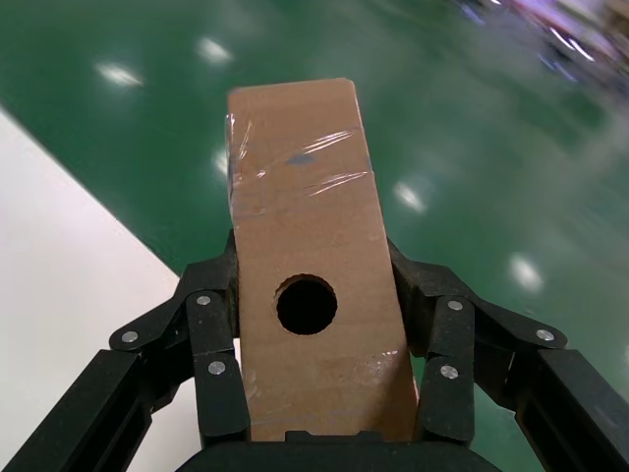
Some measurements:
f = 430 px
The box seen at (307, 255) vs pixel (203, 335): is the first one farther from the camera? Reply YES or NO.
YES
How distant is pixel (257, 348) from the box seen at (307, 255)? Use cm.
Just about 3.3 cm.
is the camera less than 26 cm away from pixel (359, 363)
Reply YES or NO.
YES
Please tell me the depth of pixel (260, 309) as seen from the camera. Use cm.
The camera is 13.1 cm from pixel (260, 309).
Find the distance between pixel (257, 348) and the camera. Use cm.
Somewhere near 12.6 cm.
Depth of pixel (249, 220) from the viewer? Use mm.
About 142 mm from the camera.
